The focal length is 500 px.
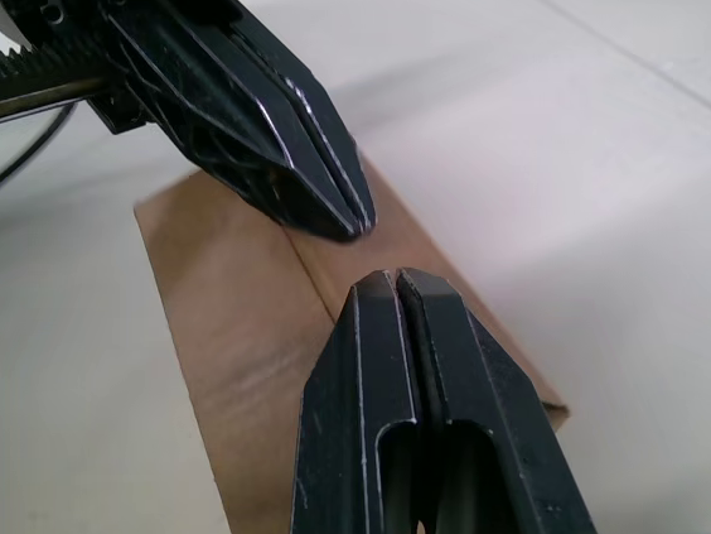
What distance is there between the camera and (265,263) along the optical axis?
0.12 m

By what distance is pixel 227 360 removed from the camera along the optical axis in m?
0.11

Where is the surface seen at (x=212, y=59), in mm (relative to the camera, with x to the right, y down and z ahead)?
(-28, -41, 97)

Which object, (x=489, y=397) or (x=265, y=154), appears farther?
(x=265, y=154)

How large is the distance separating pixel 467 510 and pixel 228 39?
9.6cm

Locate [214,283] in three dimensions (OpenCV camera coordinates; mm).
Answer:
(-35, 4, 121)

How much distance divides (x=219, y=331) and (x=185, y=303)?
14mm

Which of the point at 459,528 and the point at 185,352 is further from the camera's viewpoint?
the point at 185,352

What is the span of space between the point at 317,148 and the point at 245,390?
53 millimetres

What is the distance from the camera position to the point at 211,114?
0.10 meters

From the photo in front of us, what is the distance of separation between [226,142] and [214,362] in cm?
4.8

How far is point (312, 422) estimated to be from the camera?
0.205 feet

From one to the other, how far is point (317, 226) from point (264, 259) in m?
0.03

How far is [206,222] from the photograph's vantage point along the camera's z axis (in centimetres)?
13.2

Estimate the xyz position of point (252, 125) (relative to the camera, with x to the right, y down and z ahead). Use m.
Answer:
(-0.020, -0.027, 0.095)

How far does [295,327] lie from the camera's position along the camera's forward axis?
4.23 inches

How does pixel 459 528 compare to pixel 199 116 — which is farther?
pixel 199 116

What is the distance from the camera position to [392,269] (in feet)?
0.37

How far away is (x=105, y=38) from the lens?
0.358ft

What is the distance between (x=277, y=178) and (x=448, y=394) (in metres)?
0.05

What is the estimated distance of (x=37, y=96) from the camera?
10.6 cm
